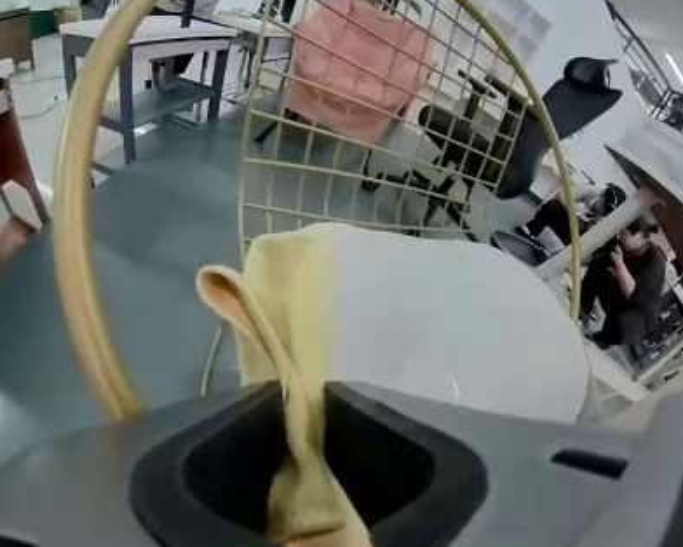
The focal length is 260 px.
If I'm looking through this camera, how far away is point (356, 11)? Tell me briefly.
It's 106.8 centimetres away.
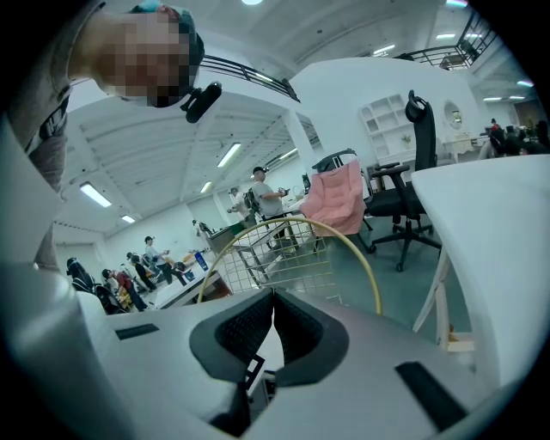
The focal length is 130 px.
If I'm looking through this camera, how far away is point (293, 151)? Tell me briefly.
It's 479.3 centimetres away.
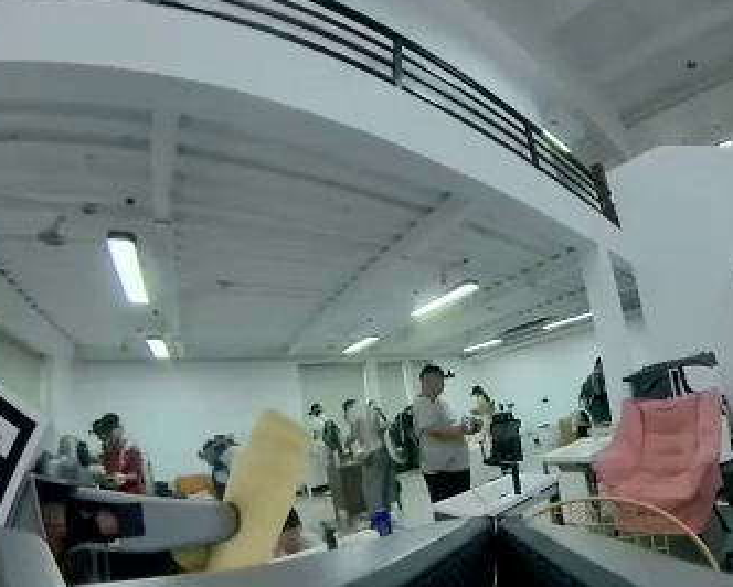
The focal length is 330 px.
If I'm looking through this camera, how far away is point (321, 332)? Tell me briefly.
It's 520.6 centimetres away.
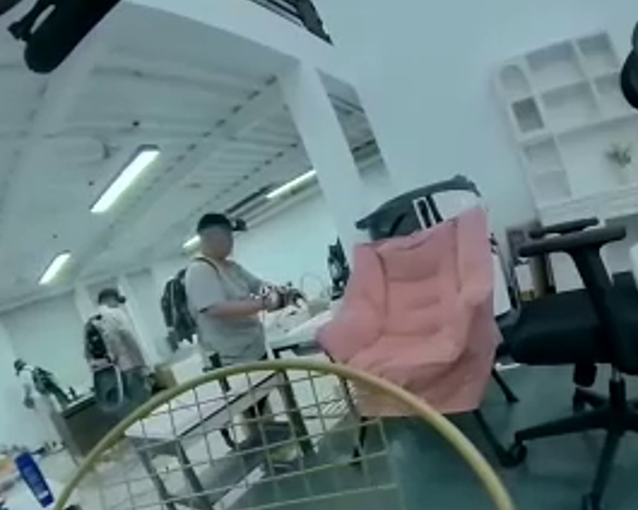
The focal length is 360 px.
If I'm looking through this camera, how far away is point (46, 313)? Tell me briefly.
It's 422.7 centimetres away.
